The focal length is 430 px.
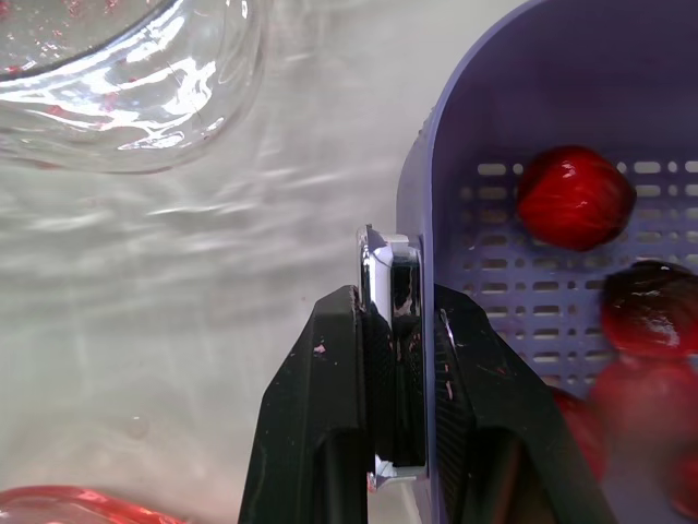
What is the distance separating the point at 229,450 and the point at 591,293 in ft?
0.39

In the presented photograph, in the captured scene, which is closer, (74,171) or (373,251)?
(373,251)

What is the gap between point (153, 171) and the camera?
0.13 m

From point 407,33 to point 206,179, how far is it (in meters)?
0.08

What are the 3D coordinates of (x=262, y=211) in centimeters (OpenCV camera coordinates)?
(-2.7, -1.6, 13.1)

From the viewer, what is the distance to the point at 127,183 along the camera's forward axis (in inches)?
5.01

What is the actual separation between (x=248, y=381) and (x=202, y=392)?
0.01m

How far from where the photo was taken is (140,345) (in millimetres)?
127

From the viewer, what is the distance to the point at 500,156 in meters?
0.13

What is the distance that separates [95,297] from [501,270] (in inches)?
4.84

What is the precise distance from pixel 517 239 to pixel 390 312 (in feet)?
0.23

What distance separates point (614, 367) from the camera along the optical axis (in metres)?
0.13

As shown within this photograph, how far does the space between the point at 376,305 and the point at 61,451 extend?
11.1 cm

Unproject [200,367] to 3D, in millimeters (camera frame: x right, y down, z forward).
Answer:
(-45, 31, 128)

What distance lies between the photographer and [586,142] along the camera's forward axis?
12.4cm

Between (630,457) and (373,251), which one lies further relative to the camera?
(630,457)

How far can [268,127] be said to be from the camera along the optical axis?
5.15 inches

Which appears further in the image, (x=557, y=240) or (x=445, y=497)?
(x=557, y=240)

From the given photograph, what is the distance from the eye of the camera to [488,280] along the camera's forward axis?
133mm

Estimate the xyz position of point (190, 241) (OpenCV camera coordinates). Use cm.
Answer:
(-4.9, -0.6, 13.0)

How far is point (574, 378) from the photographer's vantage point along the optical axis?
0.13m
